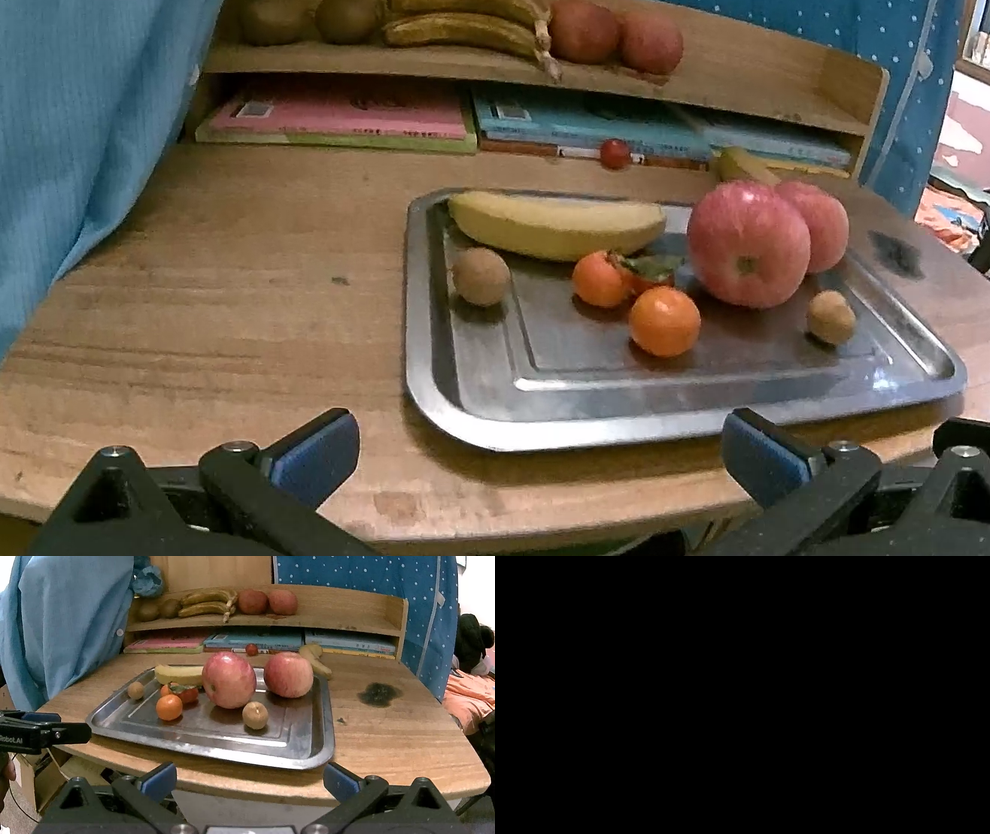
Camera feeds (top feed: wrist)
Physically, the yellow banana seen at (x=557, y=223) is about 11.8 cm in length.
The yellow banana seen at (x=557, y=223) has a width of 3.7 cm.
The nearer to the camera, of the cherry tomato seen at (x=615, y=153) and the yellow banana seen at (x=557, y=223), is the yellow banana.
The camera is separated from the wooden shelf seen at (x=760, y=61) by 58.7 cm.
